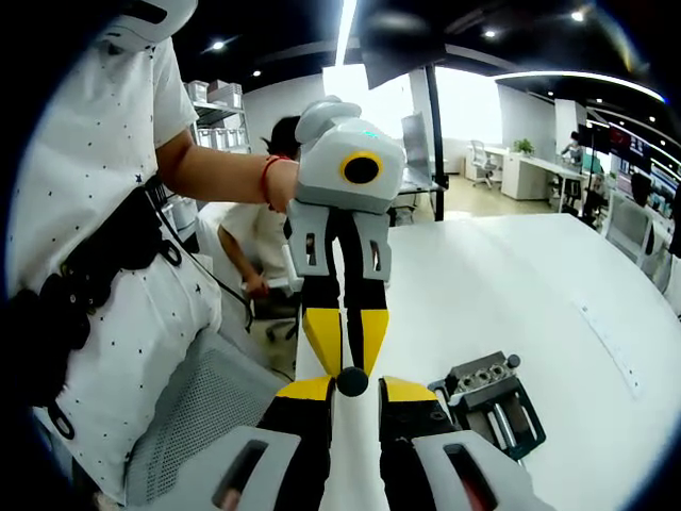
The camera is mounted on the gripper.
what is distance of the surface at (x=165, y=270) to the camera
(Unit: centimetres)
~16.3 cm.
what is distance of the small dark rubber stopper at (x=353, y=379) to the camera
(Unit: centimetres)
~11.4 cm.
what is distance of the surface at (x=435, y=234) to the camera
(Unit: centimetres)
~61.3 cm.
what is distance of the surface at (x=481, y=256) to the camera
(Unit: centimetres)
~49.9 cm.
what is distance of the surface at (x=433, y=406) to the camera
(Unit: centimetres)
~7.4 cm.
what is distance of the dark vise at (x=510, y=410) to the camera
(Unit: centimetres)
~18.5 cm.
